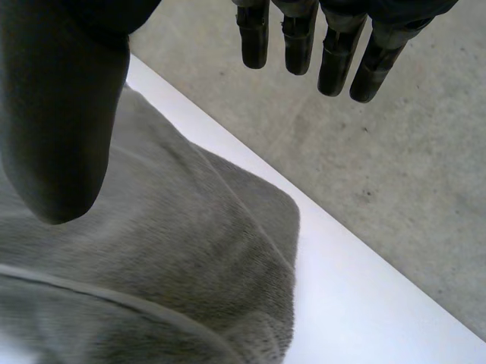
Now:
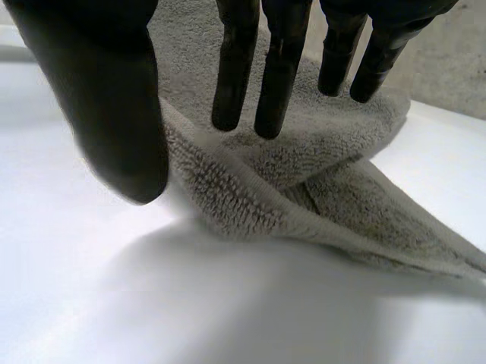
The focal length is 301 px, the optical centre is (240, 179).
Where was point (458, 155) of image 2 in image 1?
[306, 292]
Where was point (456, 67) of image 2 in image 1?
[347, 180]
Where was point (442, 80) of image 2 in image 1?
[334, 187]
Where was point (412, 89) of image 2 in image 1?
[308, 185]
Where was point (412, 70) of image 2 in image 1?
[313, 168]
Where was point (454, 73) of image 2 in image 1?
[345, 185]
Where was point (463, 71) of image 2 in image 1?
[352, 186]
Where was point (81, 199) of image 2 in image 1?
out of view
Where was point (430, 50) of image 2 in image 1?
[331, 155]
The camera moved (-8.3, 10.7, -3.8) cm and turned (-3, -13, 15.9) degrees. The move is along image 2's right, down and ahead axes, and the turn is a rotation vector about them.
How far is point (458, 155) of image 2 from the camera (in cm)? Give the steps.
In image 1: (306, 292)
Lens distortion: small
Without the rotation = (306, 292) rotated by (3, 13, -15.9) degrees = (410, 250)
Disparity in y = 250 − 155 = 95 px
Pixels from centre = 250 − 179 = 71 px
Depth = (focal length × move down − pixels from centre × move ahead) / disparity = (301 × 10.7 − 71 × (-3.8)) / 95 = (3220.7 − (-269.8)) / 95 = 3490.5 / 95 = 36.7 cm
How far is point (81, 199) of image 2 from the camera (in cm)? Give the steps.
In image 1: out of view, so can't triangulate
Depth by eye ≈ 23.1 cm
